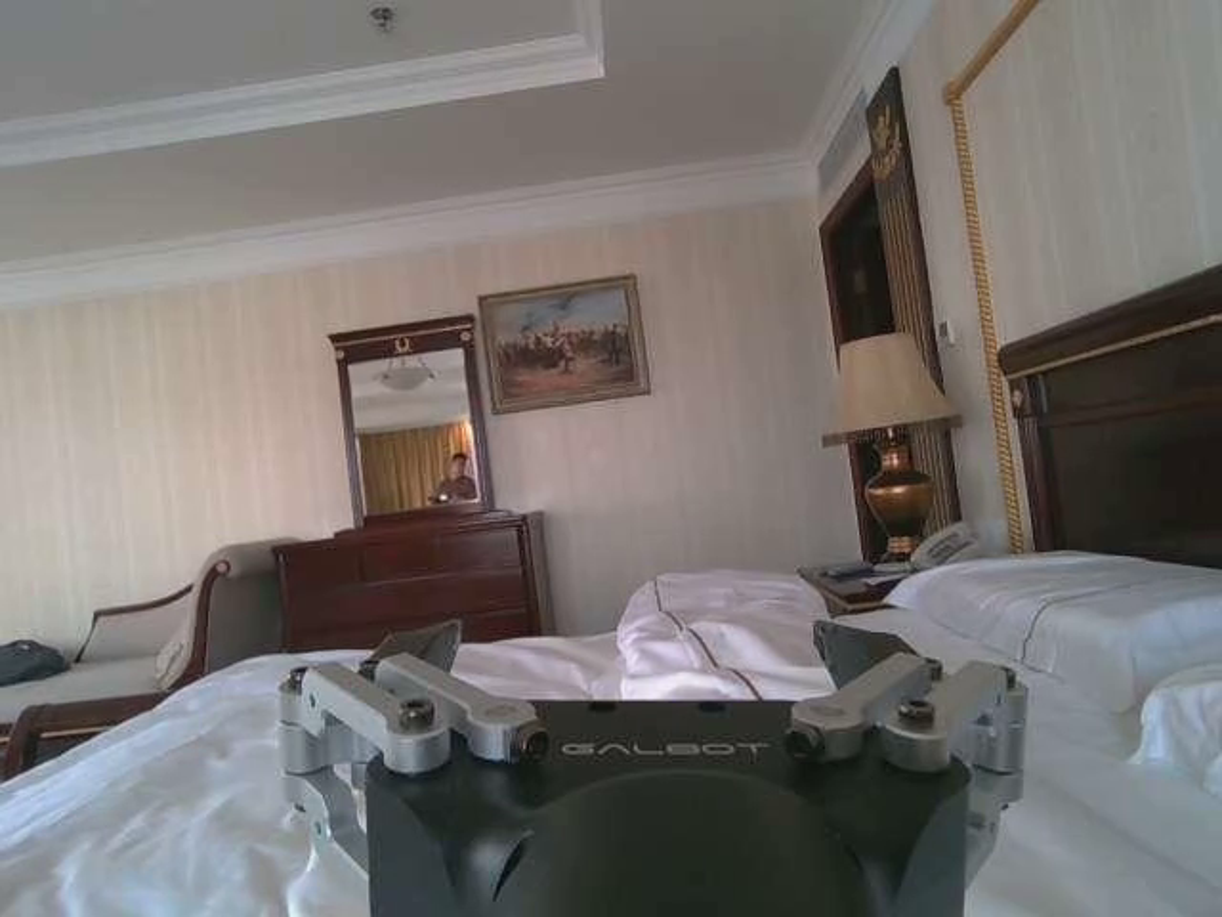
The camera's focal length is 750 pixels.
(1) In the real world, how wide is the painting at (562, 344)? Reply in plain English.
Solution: Around 0.77 metres across.
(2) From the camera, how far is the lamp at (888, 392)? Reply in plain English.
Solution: Somewhere near 2.29 metres.
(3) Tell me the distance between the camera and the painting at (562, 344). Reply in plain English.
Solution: Somewhere near 3.70 metres.
